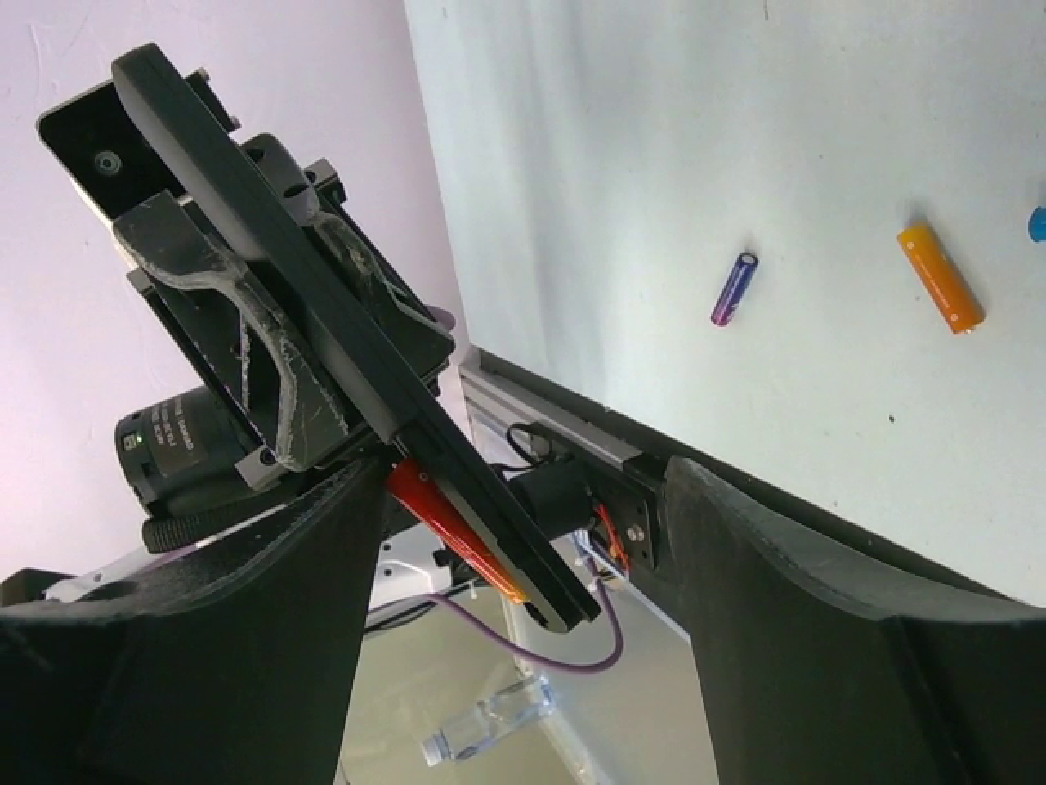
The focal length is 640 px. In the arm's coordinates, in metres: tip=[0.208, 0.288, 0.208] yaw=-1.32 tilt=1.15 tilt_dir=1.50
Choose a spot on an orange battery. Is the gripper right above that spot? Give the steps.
Orange battery: pixel (942, 278)
Where the gripper would land: (524, 468)
Error right in the picture ≈ -0.027 m (measured parallel to the ground, though from here the point appears right of the landing spot)
Error up in the picture ≈ 0.002 m
Picture right, in the arm's axes = (cos(yaw), sin(yaw)) = (cos(-1.32), sin(-1.32)) = (0.248, -0.969)
Picture up, in the arm's axes = (-sin(yaw), cos(yaw)) = (0.969, 0.248)
Move = error right * picture right + error up * picture up = -0.027 * (0.248, -0.969) + 0.002 * (0.969, 0.248) = (-0.005, 0.027) m
Goal = tip + move = (0.208, 0.288) + (-0.005, 0.027) = (0.203, 0.315) m
Distance to move = sqrt((-0.005)^2 + 0.027^2) = 0.027 m
Lined up (within 0.02 m)? 0.027 >= 0.02, so no
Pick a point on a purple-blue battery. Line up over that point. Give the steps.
Purple-blue battery: pixel (746, 262)
Where the gripper would land: (524, 468)
Error right in the picture ≈ -0.122 m (measured parallel to the ground, though from here the point appears right of the landing spot)
Error up in the picture ≈ -0.025 m (measured parallel to the ground, though from here the point appears above the landing spot)
Picture right, in the arm's axes = (cos(yaw), sin(yaw)) = (cos(-1.32), sin(-1.32)) = (0.248, -0.969)
Picture up, in the arm's axes = (-sin(yaw), cos(yaw)) = (0.969, 0.248)
Move = error right * picture right + error up * picture up = -0.122 * (0.248, -0.969) + (-0.025) * (0.969, 0.248) = (-0.054, 0.112) m
Goal = tip + move = (0.208, 0.288) + (-0.054, 0.112) = (0.154, 0.400) m
Distance to move = sqrt((-0.054)^2 + 0.112^2) = 0.124 m
Lined up to begin with (within 0.02 m)? 0.124 >= 0.02, so no
